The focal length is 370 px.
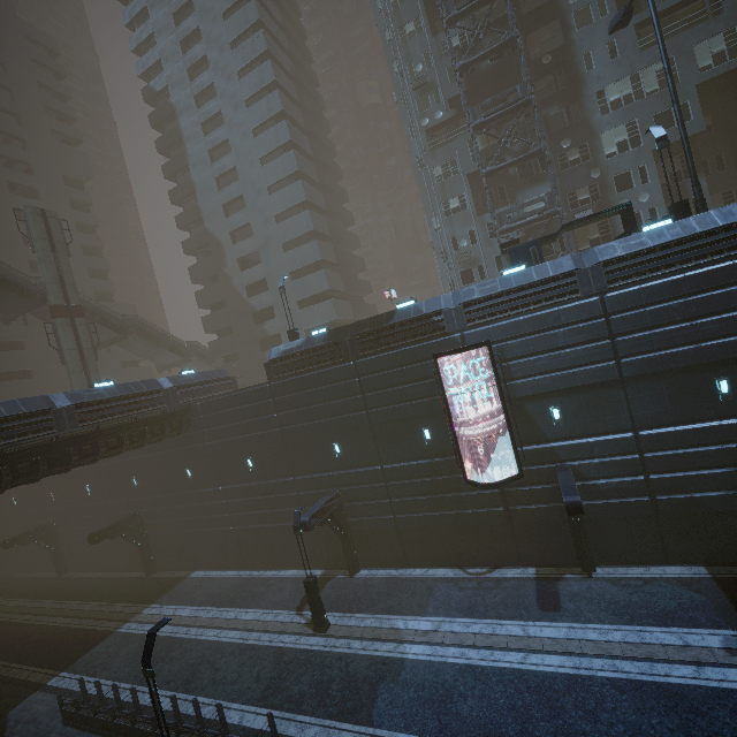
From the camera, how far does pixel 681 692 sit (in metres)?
10.8

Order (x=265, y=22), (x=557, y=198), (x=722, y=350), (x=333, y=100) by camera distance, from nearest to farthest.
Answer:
(x=722, y=350) → (x=557, y=198) → (x=265, y=22) → (x=333, y=100)

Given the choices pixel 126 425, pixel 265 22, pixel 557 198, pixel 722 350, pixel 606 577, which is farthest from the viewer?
pixel 265 22

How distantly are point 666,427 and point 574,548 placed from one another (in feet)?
22.5

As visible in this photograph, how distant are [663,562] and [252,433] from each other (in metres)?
22.0

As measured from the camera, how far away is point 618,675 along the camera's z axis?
11750 millimetres

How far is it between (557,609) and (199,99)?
5333 cm

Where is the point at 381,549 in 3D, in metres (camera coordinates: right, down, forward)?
(0.76, 10.41, 21.14)

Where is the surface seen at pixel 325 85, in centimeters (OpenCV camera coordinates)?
(-762, -4987, 6500)

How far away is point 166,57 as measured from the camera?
40500mm

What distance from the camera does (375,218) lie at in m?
64.2

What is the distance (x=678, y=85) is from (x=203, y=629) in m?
44.6

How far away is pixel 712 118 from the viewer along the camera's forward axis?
27547 mm

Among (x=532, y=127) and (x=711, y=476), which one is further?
(x=532, y=127)

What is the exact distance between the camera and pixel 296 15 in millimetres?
46312

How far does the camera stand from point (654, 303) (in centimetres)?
1506

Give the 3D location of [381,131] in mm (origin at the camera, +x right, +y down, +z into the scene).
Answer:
(2311, -41301, 64312)

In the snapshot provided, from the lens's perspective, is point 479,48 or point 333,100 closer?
point 479,48

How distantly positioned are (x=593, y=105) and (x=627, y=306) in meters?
20.7

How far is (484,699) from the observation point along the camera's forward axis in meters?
12.1

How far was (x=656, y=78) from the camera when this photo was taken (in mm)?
25125

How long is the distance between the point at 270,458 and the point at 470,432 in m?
12.7

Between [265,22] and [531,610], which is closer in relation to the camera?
[531,610]
